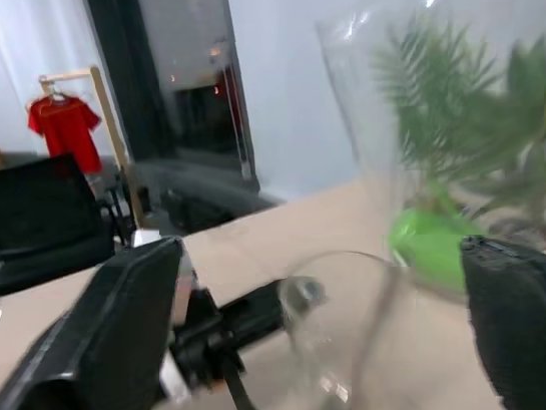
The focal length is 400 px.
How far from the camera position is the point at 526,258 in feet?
0.243

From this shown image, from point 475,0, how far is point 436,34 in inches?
1.30

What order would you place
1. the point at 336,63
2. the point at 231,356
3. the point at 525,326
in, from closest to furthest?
the point at 525,326 → the point at 231,356 → the point at 336,63

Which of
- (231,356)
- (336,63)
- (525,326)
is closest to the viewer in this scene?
(525,326)

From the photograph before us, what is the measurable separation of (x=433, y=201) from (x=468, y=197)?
33 mm

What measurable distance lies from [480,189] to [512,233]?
0.175 feet

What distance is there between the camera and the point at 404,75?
32.9 cm

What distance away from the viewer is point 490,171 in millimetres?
319

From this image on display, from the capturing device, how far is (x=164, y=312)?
88 millimetres

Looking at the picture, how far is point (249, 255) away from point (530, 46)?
43.0 cm

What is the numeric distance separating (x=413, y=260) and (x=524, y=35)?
208 mm

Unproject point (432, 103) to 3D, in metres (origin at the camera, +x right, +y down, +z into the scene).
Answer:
(0.139, -0.088, 0.341)

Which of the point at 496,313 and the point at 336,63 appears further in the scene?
the point at 336,63

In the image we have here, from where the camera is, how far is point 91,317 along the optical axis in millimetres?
64

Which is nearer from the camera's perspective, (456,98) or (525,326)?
(525,326)

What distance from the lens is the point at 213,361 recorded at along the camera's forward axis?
25.4 centimetres

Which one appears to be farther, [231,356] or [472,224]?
[472,224]

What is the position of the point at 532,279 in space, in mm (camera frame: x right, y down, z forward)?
(46, 13, 67)

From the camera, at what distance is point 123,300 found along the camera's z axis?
2.69 inches

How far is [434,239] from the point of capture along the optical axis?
0.369 m

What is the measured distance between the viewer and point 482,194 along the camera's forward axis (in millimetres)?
334

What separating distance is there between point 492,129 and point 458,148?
3.2 cm

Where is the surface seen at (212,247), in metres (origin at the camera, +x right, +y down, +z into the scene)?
(-0.097, 0.068, 0.642)
